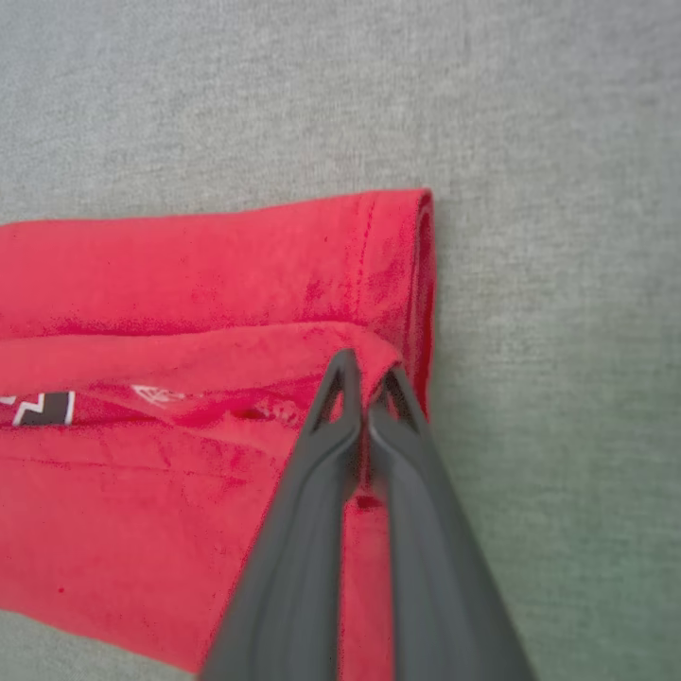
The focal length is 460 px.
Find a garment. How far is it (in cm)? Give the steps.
Location: (38, 381)
Edges: (81, 220), (112, 642)
Size in the image = sqrt((112 - 81)^2 + (642 - 220)^2) = 423 px
Physical size: about 14.3 cm
Distance from the camera = focal length * physical size / size in the image = 460 * 14.3 / 423 = 15.6 cm
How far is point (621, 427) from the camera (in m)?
0.108
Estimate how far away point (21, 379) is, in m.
0.154
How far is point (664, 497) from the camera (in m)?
0.104
